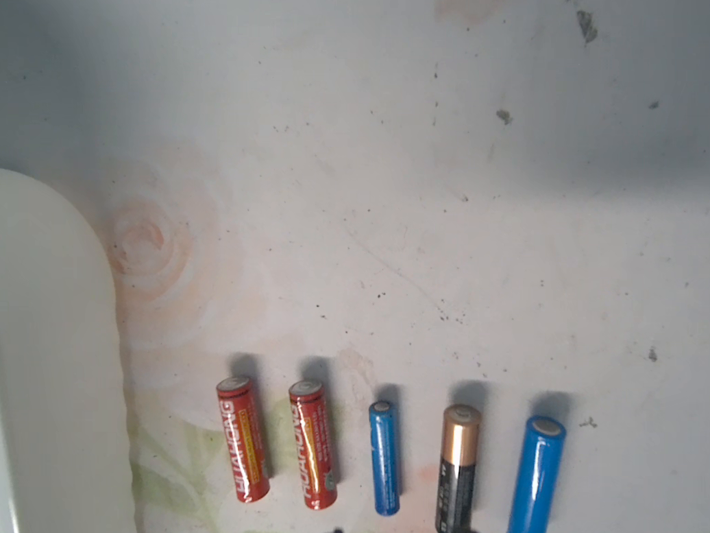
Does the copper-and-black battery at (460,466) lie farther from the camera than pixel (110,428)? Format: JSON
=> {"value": false}
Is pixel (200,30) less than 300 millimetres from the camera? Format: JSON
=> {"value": true}
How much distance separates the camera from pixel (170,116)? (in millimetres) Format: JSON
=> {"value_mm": 173}
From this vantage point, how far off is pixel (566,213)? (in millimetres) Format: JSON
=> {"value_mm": 150}
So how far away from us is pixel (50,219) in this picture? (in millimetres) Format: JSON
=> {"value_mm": 172}
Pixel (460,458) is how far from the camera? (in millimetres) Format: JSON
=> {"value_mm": 164}
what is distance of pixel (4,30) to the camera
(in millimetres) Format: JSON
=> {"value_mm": 181}
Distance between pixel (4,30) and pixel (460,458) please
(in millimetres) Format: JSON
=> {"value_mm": 223}
